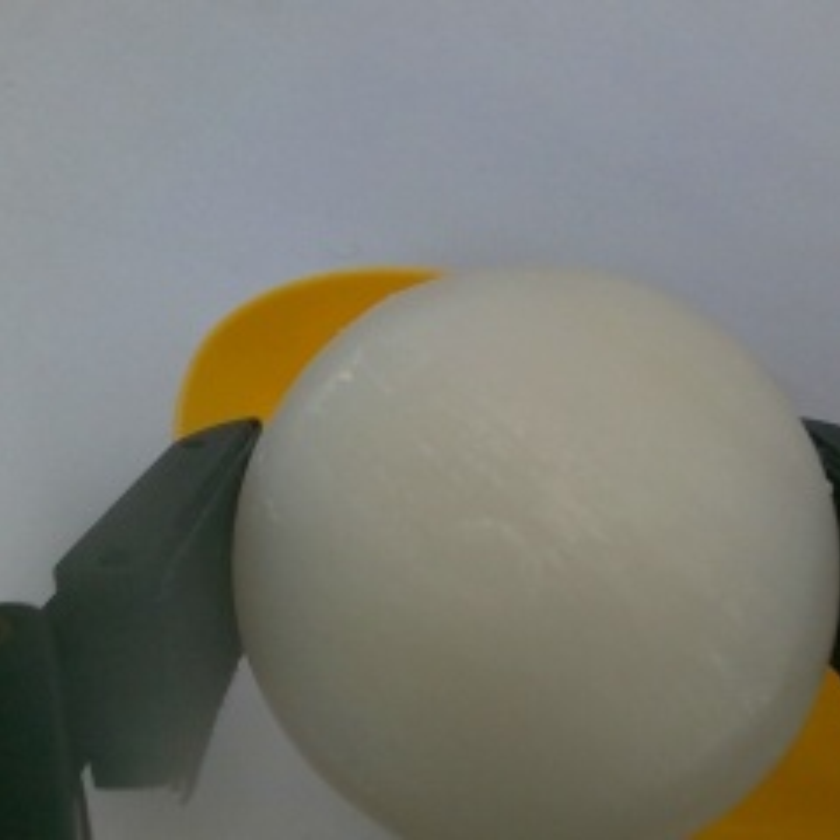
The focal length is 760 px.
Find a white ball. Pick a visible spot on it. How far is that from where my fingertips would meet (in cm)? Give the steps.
Where the fingertips would meet: at (513, 463), depth ≈ 11.2 cm
White ball: at (540, 575), depth ≈ 6.5 cm
Ahead = object depth − fingertip depth = 6.5 − 11.2 = -4.7 cm
Right of the fingertips ≈ -0.1 cm
Down from the fingertips ≈ 0.7 cm
Total distance = √(ahead² + right² + down²) = √((-4.7)² + (-0.1)² + 0.7²) = 4.8 cm
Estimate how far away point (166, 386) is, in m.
0.20
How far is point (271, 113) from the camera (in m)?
0.23
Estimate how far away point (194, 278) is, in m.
0.21
